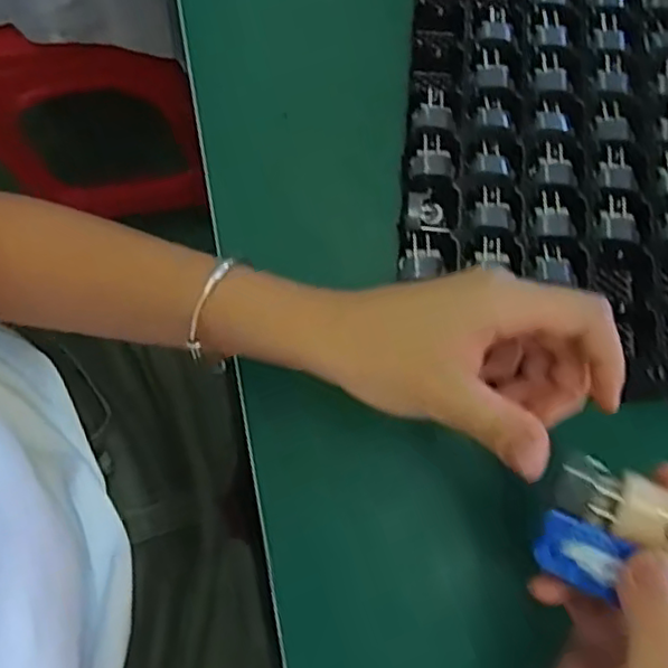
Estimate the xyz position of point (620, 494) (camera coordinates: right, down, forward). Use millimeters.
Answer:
(112, 61, 274)

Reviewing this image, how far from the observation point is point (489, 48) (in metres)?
0.424

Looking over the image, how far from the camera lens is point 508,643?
0.412 meters

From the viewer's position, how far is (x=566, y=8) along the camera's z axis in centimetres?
42.8

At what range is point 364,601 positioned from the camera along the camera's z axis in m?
0.453

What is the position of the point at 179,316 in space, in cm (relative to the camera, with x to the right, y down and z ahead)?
(-7.9, -1.0, 35.3)

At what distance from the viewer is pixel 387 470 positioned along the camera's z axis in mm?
493

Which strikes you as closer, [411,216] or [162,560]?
[411,216]

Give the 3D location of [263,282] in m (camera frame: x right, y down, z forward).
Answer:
(-0.034, -0.026, 0.332)

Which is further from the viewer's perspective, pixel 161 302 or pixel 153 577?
pixel 153 577

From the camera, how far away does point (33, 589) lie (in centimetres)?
28.7

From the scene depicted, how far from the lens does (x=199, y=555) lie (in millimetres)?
513

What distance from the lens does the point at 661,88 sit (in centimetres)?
41.6

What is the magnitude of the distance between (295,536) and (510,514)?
0.472ft

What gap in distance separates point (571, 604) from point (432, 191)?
226 millimetres

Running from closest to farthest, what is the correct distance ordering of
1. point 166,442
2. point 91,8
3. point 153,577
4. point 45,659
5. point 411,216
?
point 45,659
point 411,216
point 153,577
point 166,442
point 91,8

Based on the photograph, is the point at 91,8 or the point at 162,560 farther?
the point at 91,8

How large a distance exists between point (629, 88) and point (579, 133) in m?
0.048

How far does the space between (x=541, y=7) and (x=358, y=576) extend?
0.393 m

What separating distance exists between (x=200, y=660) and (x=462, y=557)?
0.696 feet

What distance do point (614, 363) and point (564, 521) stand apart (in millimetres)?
68

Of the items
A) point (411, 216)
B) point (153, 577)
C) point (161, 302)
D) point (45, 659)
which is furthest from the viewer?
point (153, 577)

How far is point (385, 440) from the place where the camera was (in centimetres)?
50.1
